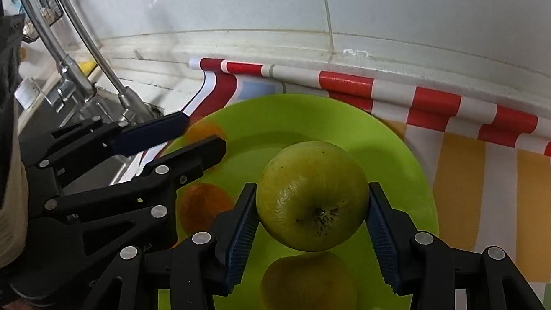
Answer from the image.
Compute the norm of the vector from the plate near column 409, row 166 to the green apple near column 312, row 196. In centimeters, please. 8.9
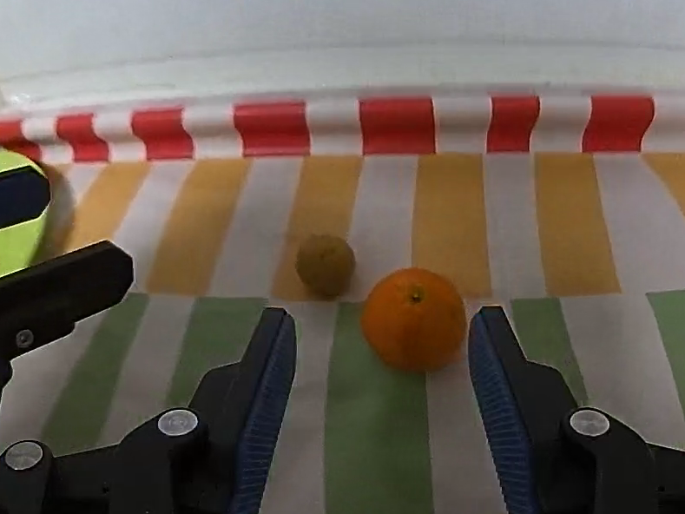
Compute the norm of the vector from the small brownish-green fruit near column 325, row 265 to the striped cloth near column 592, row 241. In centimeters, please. 13.6
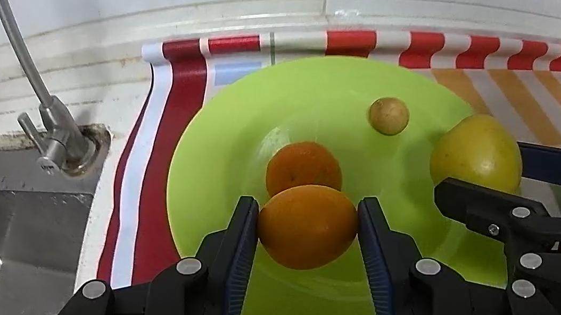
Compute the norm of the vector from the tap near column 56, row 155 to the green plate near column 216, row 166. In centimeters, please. 12.6
